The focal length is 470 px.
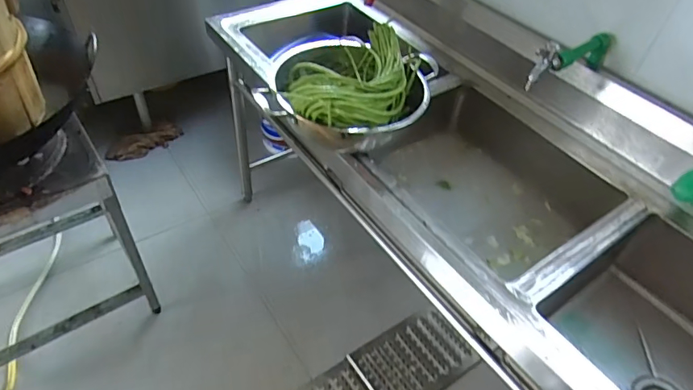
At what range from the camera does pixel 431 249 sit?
2.698 ft

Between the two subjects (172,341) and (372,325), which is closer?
(172,341)

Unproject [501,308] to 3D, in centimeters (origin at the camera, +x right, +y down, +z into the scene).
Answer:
(24.9, 18.2, 74.8)

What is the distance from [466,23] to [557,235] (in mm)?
605

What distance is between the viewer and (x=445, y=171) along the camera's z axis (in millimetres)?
1178

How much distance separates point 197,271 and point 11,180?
2.283 ft

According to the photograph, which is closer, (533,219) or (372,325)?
(533,219)

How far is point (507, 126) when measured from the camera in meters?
1.158

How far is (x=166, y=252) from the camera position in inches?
65.72

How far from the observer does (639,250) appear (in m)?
0.992

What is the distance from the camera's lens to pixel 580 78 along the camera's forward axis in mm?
1022

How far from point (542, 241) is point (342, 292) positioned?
2.377 ft

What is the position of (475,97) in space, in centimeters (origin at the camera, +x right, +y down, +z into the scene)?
(33.2, -25.1, 120.2)

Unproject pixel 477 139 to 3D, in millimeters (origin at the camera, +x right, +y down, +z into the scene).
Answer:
(347, -146, 1234)

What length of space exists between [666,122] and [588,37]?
0.791ft

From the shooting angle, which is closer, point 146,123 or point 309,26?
point 309,26

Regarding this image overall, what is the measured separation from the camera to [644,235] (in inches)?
38.40

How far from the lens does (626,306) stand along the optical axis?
99.4cm

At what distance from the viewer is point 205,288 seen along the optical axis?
4.997 ft

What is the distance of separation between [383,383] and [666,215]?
0.868 m

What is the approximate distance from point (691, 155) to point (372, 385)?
99.2 centimetres

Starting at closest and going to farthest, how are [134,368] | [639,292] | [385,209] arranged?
[385,209] → [639,292] → [134,368]

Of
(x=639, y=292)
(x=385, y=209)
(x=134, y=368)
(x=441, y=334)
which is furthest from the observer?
(x=441, y=334)
